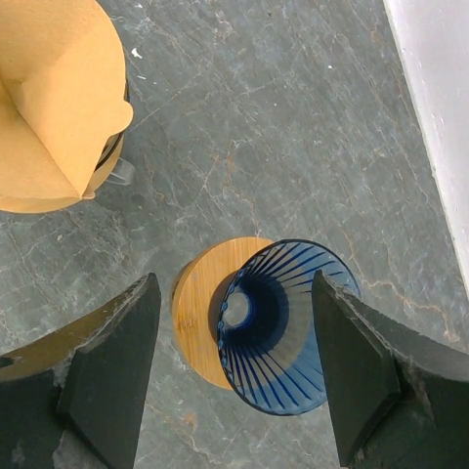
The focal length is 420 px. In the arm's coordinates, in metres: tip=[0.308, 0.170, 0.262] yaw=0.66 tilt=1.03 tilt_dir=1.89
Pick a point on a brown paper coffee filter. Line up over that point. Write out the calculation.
Brown paper coffee filter: at (2, 68)
Where the gripper would land: (100, 268)
Offset right in the image ~ -0.077 m
Offset up in the image ~ 0.117 m
Image right, in the arm's axes = (cos(yaw), sin(yaw)) = (cos(0.66), sin(0.66)) = (0.790, 0.613)
Image up, in the arm's axes = (-sin(yaw), cos(yaw)) = (-0.613, 0.790)
Move = offset right * image right + offset up * image up = -0.077 * (0.790, 0.613) + 0.117 * (-0.613, 0.790) = (-0.133, 0.045) m
New position = tip + move = (0.308, 0.170) + (-0.133, 0.045) = (0.175, 0.215) m
Length of the move = sqrt((-0.133)**2 + 0.045**2) = 0.140 m
Already lined up (within 0.02 m)? 0.140 >= 0.02, so no
